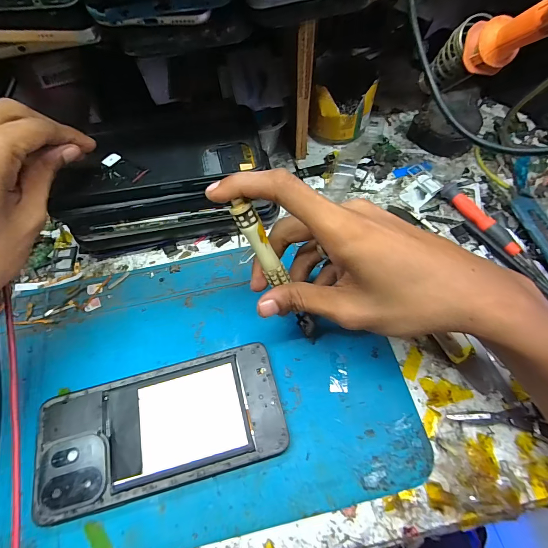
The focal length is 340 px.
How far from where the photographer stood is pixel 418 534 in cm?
20.5

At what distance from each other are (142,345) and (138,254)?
0.09 metres

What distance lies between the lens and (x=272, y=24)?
0.656 feet

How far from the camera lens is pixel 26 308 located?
28.0 cm

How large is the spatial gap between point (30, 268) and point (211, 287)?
0.16 meters

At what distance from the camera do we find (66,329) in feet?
0.89

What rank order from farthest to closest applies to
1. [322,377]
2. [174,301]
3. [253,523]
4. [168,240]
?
[168,240], [174,301], [322,377], [253,523]

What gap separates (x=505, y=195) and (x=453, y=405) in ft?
0.68

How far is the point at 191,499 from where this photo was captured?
0.21 meters

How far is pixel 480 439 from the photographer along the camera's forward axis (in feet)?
0.74

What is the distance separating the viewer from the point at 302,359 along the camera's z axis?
252 millimetres

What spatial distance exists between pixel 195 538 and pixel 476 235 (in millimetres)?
308

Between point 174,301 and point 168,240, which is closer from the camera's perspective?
point 174,301

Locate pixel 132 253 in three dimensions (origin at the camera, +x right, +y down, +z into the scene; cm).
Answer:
(-12.8, -1.9, 30.4)

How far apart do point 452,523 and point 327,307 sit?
0.15 m

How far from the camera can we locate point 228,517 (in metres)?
0.21

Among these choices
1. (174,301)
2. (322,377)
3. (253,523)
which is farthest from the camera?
(174,301)

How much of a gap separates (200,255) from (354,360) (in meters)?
0.16

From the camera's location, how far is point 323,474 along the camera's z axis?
219mm

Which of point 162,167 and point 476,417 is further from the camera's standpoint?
point 162,167

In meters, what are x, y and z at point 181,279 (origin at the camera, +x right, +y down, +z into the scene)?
(-0.079, 0.005, 0.287)

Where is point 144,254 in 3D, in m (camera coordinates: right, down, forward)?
(-0.117, -0.018, 0.302)

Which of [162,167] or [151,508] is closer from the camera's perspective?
[151,508]
